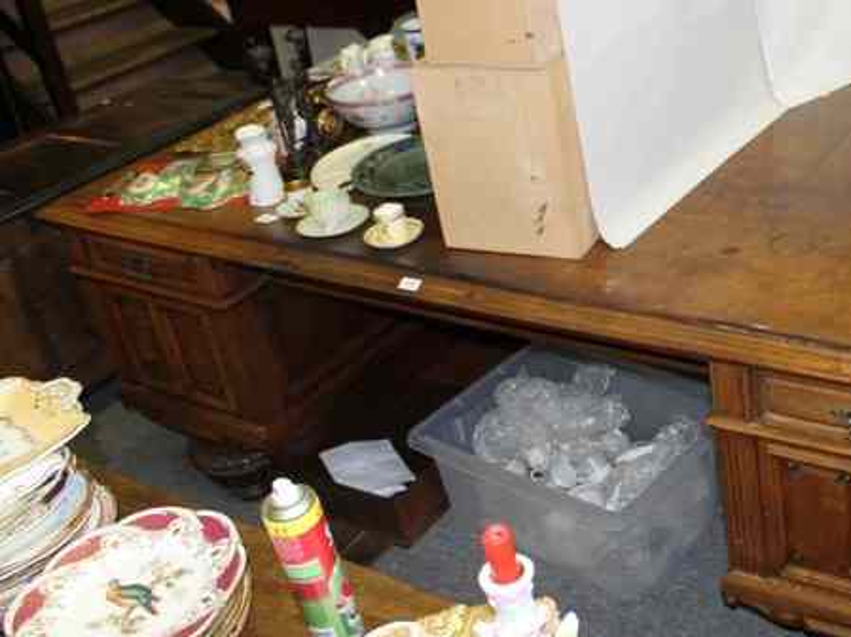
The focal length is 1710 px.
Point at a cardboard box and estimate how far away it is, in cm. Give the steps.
Location: (506, 158)
Endpoints: (457, 67), (558, 256)
Size in the image = sqrt((558 - 457)^2 + (256 - 67)^2) = 214 px
Physical size ≈ 32.8 cm
Depth = focal length * physical size / size in the image = 1710 * 32.8 / 214 = 262.1 cm
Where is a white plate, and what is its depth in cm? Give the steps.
Location: (349, 160)
Endpoints: (311, 182), (408, 133)
Size in the image = sqrt((408 - 311)^2 + (182 - 133)^2) = 109 px
Physical size ≈ 19.4 cm
Depth = focal length * physical size / size in the image = 1710 * 19.4 / 109 = 304.3 cm
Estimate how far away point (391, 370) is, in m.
3.461
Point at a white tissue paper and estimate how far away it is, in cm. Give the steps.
Location: (368, 467)
Endpoints: (321, 455), (416, 478)
Size in the image = sqrt((416 - 321)^2 + (478 - 455)^2) = 98 px
Physical size ≈ 18.7 cm
Depth = focal length * physical size / size in the image = 1710 * 18.7 / 98 = 326.3 cm
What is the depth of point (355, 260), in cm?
276.0
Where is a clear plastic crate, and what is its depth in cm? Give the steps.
Location: (569, 518)
Endpoints: (410, 438), (717, 510)
Size in the image = sqrt((717 - 410)^2 + (510 - 438)^2) = 315 px
Physical size ≈ 55.6 cm
Depth = focal length * physical size / size in the image = 1710 * 55.6 / 315 = 301.8 cm
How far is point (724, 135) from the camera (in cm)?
287.3
